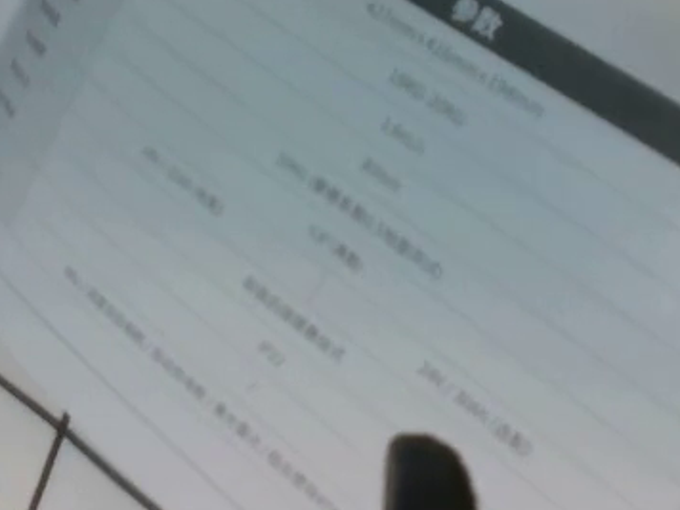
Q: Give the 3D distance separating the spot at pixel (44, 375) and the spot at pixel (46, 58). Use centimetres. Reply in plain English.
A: Estimated: 7.6cm.
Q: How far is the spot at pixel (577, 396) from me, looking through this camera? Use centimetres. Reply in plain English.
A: Looks like 20.2cm.
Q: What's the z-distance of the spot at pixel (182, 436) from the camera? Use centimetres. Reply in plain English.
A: Roughly 25.0cm from the viewpoint.
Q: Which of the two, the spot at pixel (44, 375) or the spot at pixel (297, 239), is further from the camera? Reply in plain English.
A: The spot at pixel (44, 375) is the more distant one.
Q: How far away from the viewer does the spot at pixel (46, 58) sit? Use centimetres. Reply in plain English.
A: Its depth is about 27.2cm.
